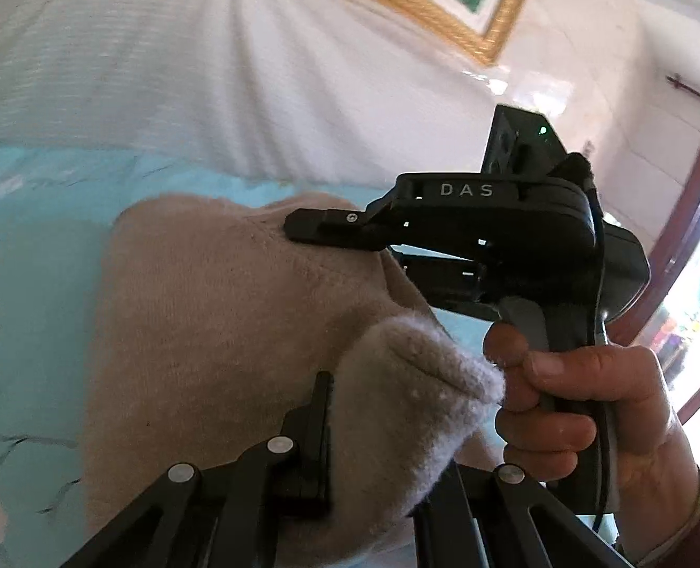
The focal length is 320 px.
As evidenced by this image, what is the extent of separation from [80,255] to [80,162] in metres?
0.183

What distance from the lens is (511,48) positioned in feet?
2.291

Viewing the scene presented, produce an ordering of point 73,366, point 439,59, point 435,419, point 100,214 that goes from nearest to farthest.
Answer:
point 435,419
point 73,366
point 100,214
point 439,59

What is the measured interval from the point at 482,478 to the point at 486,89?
0.919 metres

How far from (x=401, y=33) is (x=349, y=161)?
0.302 m

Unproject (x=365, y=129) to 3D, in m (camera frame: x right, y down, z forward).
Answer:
(0.026, -0.268, 0.520)

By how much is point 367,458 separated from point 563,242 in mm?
83

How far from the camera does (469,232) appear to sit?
3.77 inches

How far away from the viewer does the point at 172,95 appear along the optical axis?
1.103 ft

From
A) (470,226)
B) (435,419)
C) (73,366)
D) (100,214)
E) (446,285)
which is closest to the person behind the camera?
(435,419)

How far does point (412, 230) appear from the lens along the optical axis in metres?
0.107

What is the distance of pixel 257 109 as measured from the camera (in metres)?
0.418

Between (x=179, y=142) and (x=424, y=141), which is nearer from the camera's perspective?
(x=179, y=142)

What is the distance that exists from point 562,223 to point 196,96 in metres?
0.458

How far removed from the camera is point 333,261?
134 mm

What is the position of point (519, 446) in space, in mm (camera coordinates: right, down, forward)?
(63, 59, 97)

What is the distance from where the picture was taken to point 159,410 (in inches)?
4.07

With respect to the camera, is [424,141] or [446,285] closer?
[446,285]

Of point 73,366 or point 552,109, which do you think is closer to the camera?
point 73,366

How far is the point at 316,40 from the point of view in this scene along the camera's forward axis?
39.8cm

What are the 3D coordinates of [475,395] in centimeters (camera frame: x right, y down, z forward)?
(2.7, 2.3, 6.2)

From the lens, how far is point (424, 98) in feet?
1.835
